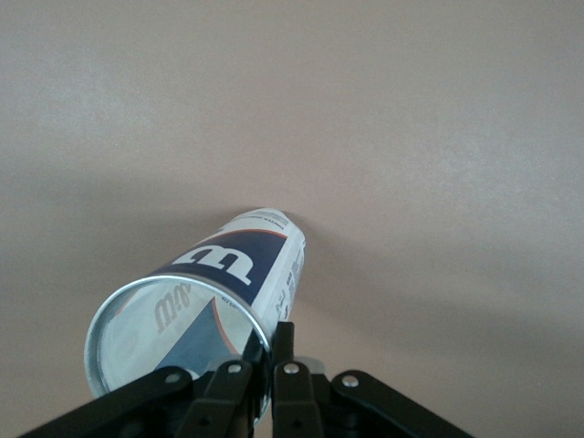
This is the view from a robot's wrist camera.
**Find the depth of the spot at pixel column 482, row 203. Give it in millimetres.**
About 334 millimetres.

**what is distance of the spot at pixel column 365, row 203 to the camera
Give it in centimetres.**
33.4 centimetres from the camera.

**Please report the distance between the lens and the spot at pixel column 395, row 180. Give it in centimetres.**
It's roughly 33.1 centimetres from the lens.

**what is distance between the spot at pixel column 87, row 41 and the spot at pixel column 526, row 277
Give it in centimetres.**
Roughly 46.7 centimetres in a straight line.

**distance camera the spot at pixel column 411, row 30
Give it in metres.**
Somewhere near 0.314 metres.

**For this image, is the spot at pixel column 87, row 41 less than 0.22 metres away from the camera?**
No.

